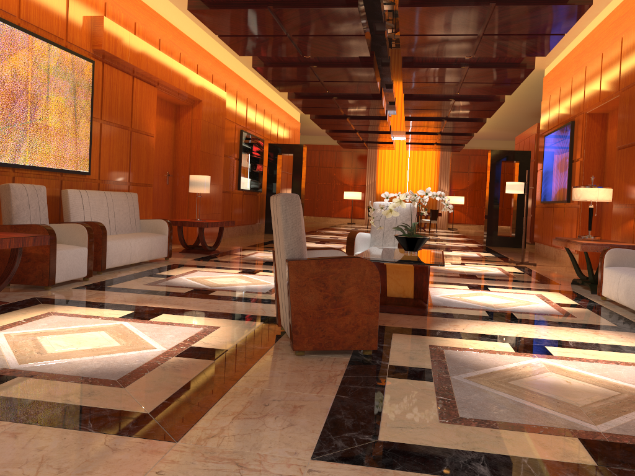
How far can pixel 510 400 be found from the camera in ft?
8.75

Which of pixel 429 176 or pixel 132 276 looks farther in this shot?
pixel 429 176

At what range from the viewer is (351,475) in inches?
73.0

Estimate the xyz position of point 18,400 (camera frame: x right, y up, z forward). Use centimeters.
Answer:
(-129, -80, 238)

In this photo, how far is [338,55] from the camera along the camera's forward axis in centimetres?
877

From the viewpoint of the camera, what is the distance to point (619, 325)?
4.65 meters

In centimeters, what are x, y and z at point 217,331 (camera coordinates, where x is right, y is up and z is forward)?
(-68, -79, 375)

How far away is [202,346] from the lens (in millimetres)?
3362

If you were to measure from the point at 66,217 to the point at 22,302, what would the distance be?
1.96 m

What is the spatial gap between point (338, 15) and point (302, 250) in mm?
4547

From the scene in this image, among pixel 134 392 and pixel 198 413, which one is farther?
pixel 134 392

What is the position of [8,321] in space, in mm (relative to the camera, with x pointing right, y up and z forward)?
(-2120, -724, 3776)

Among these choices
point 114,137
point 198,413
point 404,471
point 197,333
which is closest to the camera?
point 404,471

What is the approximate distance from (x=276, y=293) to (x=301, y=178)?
37.1ft

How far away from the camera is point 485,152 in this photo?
25.3 m

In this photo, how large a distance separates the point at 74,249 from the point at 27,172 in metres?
1.25

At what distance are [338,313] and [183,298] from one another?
215 cm

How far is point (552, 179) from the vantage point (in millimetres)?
10874

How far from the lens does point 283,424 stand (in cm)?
225

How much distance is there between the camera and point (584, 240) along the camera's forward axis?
6.71 metres

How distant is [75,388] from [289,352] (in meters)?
1.23

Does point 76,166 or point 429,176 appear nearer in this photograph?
point 76,166

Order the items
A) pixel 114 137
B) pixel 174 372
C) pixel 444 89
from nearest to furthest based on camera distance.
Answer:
pixel 174 372, pixel 114 137, pixel 444 89
